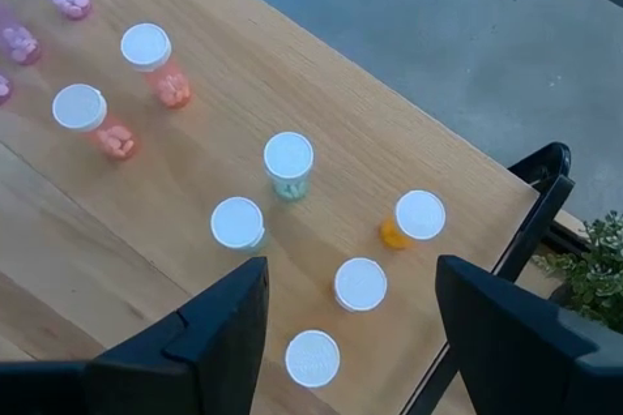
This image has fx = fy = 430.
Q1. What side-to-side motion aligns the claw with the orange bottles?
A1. 10mm right or so.

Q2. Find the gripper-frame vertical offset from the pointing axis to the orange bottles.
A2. I'd say 59mm down.

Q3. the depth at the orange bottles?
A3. Roughly 213mm.

